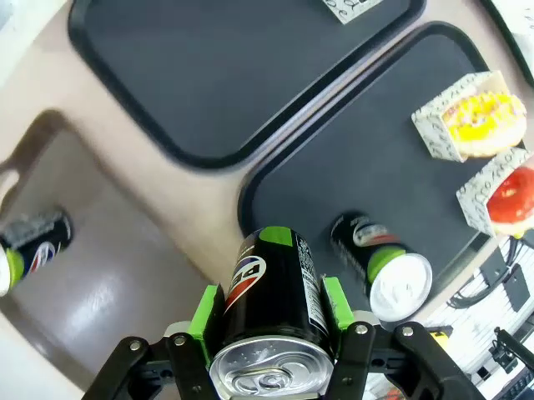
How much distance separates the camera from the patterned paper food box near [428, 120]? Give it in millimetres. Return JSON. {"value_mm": 257}
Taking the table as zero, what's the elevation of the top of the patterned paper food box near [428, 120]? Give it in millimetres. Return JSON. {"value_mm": 57}
